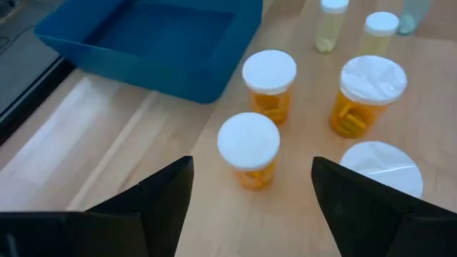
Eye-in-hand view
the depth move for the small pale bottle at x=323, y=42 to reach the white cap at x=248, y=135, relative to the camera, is closer
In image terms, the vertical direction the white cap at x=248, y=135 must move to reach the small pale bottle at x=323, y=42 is up.
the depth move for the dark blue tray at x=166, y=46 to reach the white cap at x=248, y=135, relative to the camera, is closer
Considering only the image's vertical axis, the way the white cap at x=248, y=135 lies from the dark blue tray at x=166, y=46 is down.
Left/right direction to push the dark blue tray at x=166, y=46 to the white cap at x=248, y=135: right.
